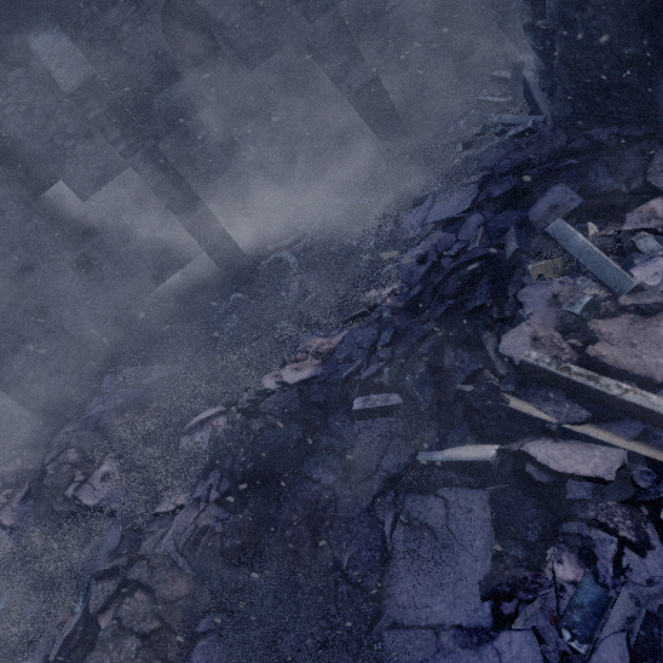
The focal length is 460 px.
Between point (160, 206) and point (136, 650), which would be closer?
point (136, 650)

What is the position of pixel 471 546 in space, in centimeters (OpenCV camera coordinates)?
(112, 175, 384)

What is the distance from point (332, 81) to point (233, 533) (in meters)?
8.74

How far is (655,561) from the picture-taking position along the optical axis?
3326 millimetres

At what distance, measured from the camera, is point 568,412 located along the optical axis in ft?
13.1

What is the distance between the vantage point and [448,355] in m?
4.91

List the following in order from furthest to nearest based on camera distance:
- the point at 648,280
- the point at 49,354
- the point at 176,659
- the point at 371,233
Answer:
the point at 49,354, the point at 371,233, the point at 648,280, the point at 176,659

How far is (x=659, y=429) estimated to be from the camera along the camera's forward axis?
3842 mm

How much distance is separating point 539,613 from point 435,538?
2.90ft

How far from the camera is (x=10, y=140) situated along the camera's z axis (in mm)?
8549

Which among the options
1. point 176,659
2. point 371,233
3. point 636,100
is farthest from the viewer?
point 371,233

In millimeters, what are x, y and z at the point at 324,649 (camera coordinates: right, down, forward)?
(-74, 2673, 3912)

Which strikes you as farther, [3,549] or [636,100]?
[3,549]

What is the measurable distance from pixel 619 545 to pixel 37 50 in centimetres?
1057

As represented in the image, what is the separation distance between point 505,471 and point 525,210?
3.74 metres

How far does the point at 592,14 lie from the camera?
5.46 m

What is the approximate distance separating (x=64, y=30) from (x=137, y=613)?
9.52m

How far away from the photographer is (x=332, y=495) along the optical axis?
183 inches

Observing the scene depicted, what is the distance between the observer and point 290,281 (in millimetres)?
9128

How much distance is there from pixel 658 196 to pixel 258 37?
781 centimetres

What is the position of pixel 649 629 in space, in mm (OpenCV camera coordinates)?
(2060, 1940, 3172)

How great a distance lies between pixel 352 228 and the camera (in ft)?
30.4

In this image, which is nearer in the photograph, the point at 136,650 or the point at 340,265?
the point at 136,650
